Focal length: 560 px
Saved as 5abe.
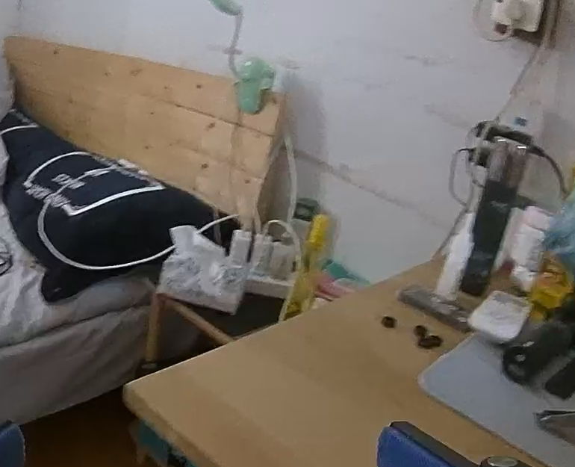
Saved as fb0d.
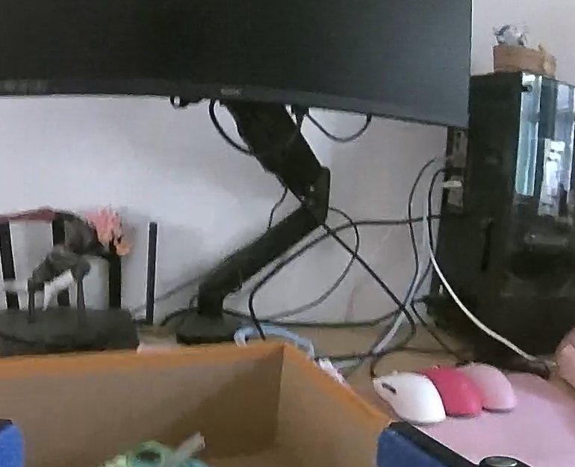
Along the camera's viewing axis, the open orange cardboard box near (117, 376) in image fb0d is 41.7 cm out.
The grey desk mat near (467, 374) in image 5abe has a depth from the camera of 43.0 cm.
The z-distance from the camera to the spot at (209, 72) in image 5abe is 128.9 cm.
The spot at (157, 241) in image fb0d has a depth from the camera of 81.0 cm.
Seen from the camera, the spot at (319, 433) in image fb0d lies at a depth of 43.0 cm.
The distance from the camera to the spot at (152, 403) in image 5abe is 33.7 cm.
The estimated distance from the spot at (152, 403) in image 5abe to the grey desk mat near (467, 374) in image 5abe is 25.2 cm.
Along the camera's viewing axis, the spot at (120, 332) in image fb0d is 72.1 cm out.
